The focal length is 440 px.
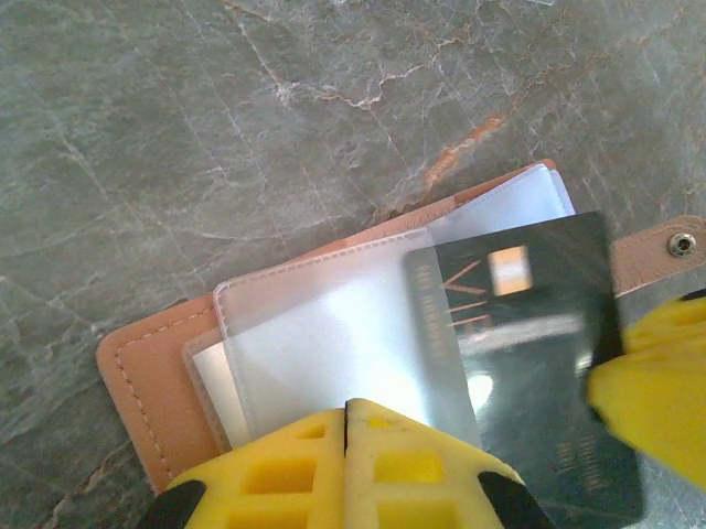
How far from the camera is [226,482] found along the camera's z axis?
6.2cm

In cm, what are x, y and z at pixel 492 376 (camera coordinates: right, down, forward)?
(3.6, 2.8, 10.7)

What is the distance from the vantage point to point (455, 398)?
106mm

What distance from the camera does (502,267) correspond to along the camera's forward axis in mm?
105

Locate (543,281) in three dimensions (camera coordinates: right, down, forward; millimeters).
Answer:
(48, 4, 107)

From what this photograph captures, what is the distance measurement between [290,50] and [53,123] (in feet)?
0.197

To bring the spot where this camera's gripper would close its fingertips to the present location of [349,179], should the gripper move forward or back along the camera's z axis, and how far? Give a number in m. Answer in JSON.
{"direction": "forward", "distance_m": 0.023}

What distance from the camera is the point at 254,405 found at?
0.088 m

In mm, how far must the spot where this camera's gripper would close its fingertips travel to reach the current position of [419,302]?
32

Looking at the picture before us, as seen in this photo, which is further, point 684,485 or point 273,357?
point 684,485

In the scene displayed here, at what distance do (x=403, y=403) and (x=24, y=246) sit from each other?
0.272 ft

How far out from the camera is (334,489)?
0.197 feet

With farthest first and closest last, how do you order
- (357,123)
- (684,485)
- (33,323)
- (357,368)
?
(684,485)
(357,123)
(357,368)
(33,323)

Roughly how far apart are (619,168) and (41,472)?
23.6cm

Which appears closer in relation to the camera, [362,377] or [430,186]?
[362,377]

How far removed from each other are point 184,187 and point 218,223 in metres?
0.010

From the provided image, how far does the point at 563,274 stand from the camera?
10.7cm

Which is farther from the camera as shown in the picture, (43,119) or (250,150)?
(250,150)

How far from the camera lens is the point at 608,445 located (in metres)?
0.113

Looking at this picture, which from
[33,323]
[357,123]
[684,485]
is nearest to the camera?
[33,323]

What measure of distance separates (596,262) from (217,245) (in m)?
0.092

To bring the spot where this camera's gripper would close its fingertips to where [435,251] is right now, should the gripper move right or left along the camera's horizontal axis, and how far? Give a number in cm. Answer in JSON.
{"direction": "right", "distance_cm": 2.0}

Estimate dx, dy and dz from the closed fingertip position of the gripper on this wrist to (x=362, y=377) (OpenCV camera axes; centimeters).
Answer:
(0.2, -0.9, 0.4)

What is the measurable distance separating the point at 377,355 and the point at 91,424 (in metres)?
0.058

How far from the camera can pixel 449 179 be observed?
0.453 feet

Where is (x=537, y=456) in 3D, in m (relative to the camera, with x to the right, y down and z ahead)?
(0.049, 0.049, 0.111)

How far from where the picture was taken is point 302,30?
4.62 inches
